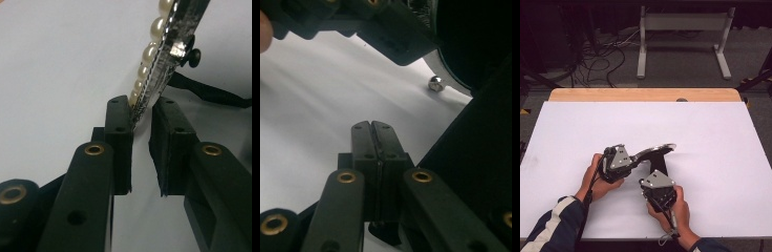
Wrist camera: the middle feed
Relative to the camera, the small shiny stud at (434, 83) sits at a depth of 180 mm.
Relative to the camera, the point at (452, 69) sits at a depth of 142 mm.
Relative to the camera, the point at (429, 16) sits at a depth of 124 mm.
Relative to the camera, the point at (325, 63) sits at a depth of 174 mm.
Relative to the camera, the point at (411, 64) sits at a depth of 194 mm.
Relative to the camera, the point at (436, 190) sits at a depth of 65 mm.
